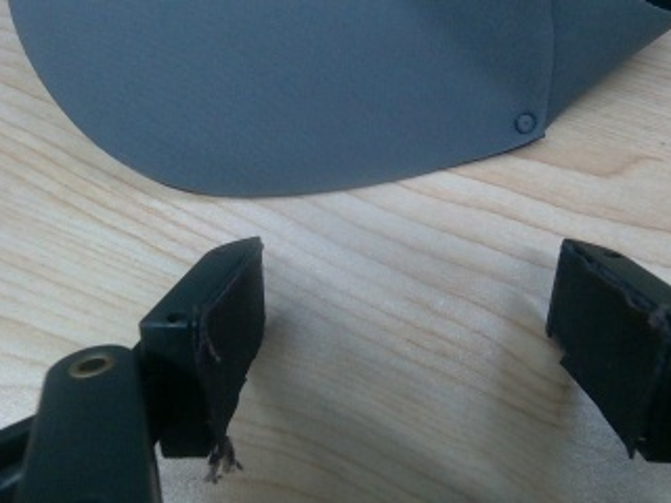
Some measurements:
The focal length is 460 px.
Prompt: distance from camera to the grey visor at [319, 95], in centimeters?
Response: It's roughly 12.1 cm from the lens.

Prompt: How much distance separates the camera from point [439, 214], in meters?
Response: Somewhere near 0.123 m.

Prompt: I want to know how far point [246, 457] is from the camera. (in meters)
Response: That's 0.099 m.

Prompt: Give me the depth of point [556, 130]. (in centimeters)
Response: About 13.5 cm.

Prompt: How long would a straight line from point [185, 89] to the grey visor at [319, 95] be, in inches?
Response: They're about 1.4 in apart.

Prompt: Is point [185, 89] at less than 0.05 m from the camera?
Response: nope

